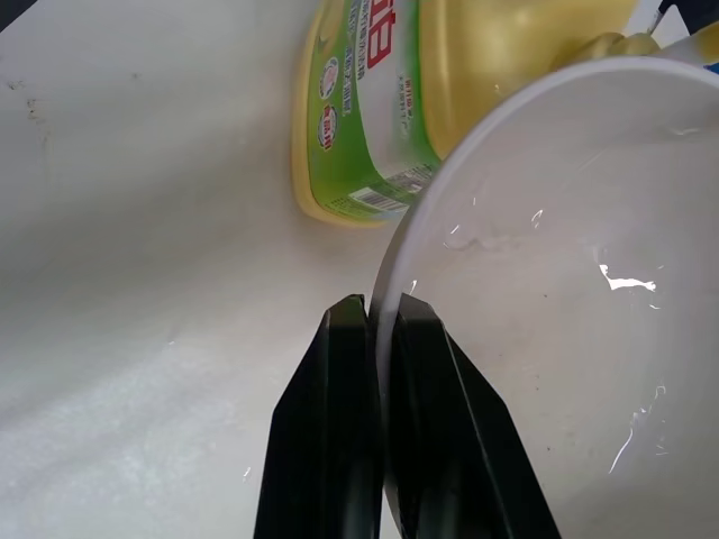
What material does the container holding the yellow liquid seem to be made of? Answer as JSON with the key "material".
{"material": "plastic"}
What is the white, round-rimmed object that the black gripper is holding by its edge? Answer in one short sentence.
It looks like a white bowl.
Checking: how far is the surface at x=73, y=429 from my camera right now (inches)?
The image puts the surface at x=73, y=429 at a depth of 7.4 inches.
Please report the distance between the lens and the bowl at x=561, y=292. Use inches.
In camera coordinates, the bowl at x=561, y=292 has a depth of 5.3 inches.
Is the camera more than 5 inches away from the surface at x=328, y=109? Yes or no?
Yes
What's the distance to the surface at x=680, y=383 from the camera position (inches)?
Seen from the camera, the surface at x=680, y=383 lies at a depth of 5.5 inches.
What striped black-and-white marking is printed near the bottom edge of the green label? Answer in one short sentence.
It is a barcode.
